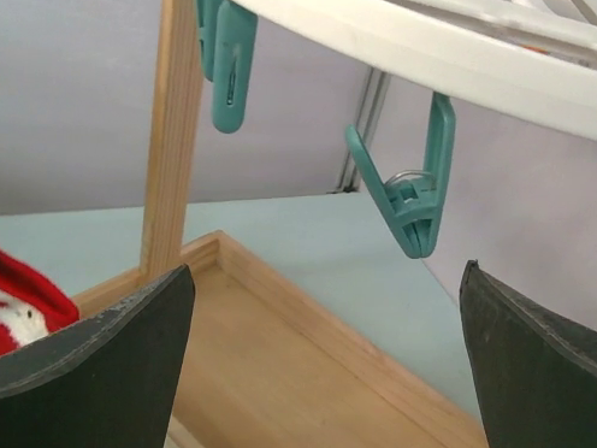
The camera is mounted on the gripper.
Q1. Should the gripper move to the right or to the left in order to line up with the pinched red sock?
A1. left

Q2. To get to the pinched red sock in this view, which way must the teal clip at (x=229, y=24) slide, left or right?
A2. left

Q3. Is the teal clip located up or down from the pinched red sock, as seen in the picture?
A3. up

